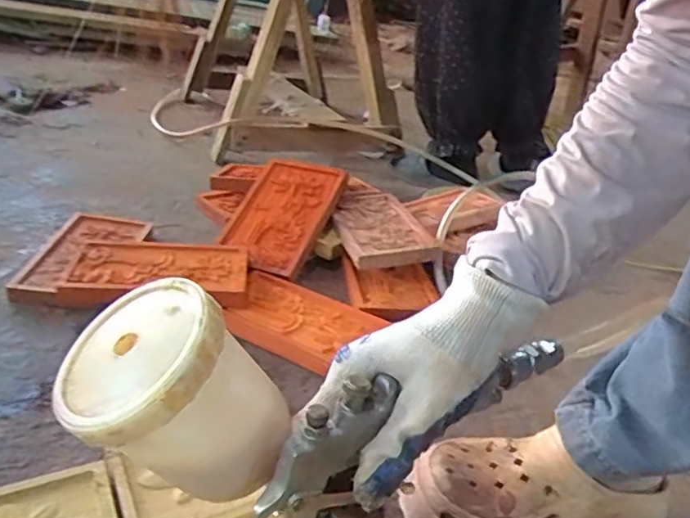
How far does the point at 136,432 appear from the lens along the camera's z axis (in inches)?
10.45

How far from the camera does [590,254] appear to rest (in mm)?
338

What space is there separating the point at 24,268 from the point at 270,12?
31.68 inches

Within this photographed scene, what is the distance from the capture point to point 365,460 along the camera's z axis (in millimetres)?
308

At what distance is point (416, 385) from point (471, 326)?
4.4 cm

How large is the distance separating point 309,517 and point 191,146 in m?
1.285

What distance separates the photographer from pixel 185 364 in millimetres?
267

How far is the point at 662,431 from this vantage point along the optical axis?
49.4cm

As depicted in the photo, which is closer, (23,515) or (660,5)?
(660,5)

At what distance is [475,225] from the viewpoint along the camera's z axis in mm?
1120

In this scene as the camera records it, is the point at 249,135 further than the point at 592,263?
Yes

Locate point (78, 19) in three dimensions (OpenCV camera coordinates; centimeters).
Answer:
(-90.1, -80.9, 200.2)

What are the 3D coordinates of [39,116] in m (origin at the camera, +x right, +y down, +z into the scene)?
(-0.848, -0.395, 1.647)

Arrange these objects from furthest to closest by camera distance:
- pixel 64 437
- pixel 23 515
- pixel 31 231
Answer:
pixel 31 231, pixel 64 437, pixel 23 515

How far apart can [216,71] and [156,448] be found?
2044 mm

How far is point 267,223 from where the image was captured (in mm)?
992

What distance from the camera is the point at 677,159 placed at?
0.331m

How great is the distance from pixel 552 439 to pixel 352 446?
32.7 centimetres

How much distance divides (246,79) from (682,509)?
1.200 metres

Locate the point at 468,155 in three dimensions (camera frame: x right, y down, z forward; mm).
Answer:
(287, -242, 1383)

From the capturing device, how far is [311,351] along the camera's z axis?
30.79 inches

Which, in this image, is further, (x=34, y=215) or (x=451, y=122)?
(x=451, y=122)

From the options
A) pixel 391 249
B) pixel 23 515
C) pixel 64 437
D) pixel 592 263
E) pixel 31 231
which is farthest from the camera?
pixel 31 231
